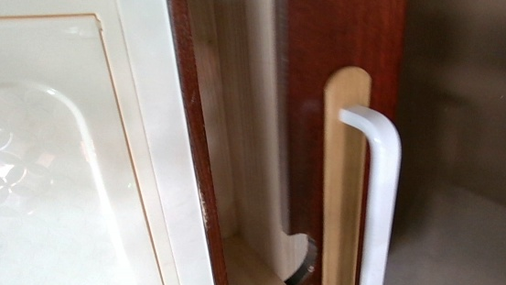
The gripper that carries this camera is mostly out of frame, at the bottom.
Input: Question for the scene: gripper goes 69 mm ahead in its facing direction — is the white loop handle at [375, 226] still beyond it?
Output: no
